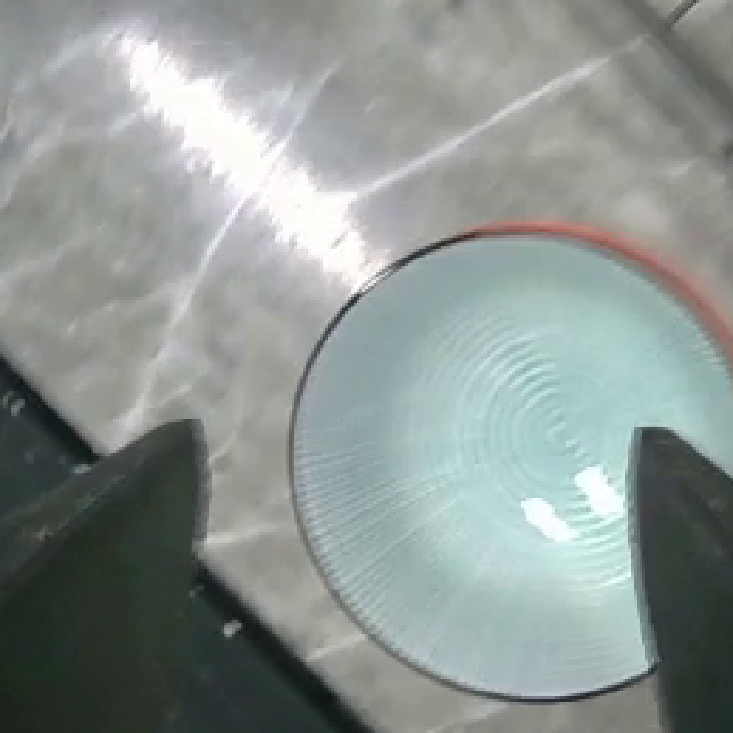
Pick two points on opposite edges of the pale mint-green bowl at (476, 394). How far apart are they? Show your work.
Actual size ≈ 11.5 cm
Edges: (392, 649), (641, 261)
Size in the image = sqrt((641 - 392)^2 + (649 - 261)^2) = 461 px
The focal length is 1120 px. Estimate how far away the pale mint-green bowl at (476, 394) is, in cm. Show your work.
Depth = focal length * actual size / size in the image = 1120 * 11.5 / 461 = 27.9 cm
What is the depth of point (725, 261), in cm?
31.8
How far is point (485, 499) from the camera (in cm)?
29.9
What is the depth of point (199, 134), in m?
0.352
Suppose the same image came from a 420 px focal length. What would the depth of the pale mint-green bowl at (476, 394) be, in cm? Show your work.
Depth = focal length * actual size / size in the image = 420 * 11.5 / 461 = 10.5 cm
